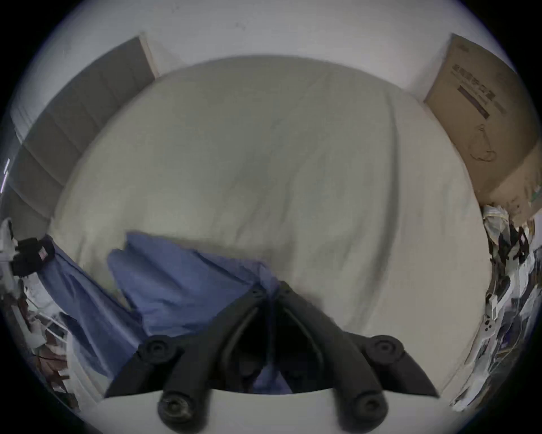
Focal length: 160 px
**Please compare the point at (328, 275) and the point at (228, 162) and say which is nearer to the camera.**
The point at (328, 275).

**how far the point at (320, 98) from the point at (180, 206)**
0.354 m.

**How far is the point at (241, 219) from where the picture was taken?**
0.181 m.

